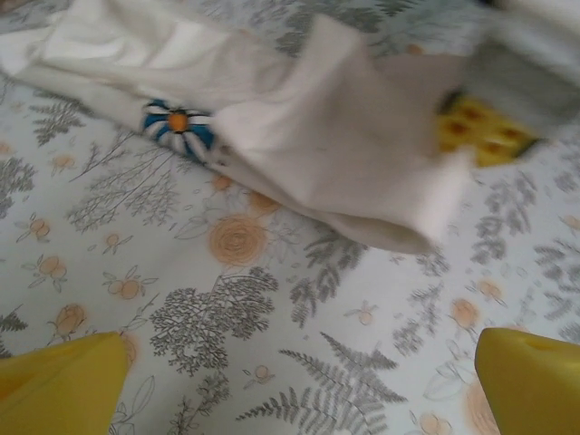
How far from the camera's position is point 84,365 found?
78 mm

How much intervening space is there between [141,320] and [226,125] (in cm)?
13.8

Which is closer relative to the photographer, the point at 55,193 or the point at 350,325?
the point at 350,325

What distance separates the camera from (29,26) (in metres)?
0.382

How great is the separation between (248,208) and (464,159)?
0.150m

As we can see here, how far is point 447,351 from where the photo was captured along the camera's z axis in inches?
8.61

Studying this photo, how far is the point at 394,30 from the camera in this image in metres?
0.401

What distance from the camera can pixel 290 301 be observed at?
0.232 meters

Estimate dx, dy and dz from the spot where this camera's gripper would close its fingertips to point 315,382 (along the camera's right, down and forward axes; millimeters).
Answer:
(12, 63, 113)

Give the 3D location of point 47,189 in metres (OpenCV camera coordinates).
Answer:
(-0.191, -0.022, 0.272)

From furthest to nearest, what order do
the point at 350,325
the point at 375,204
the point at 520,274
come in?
the point at 520,274, the point at 350,325, the point at 375,204

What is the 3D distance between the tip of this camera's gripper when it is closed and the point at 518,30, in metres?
0.106

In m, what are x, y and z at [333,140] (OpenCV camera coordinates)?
(0.030, -0.058, 0.260)

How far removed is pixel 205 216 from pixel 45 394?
201mm

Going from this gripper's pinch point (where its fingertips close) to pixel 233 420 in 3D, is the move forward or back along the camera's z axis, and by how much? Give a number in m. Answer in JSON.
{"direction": "forward", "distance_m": 0.102}

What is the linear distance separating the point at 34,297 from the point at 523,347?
26.7 centimetres

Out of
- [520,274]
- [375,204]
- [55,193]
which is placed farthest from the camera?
[55,193]

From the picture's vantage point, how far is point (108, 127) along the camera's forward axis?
1.012ft

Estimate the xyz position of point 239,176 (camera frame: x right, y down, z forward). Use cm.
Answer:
(-4.1, -3.2, 27.3)

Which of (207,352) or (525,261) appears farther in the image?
(525,261)

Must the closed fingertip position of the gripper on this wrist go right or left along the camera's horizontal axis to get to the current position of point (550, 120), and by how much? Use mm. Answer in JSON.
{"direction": "right", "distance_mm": 78}

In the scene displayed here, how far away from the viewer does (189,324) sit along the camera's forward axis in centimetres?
22.2

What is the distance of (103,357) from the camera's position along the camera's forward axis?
0.281ft

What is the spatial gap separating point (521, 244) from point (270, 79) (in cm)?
25.3

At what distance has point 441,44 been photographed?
0.389 m

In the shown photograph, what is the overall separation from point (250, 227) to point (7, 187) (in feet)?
0.636

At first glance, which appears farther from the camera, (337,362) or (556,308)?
(556,308)
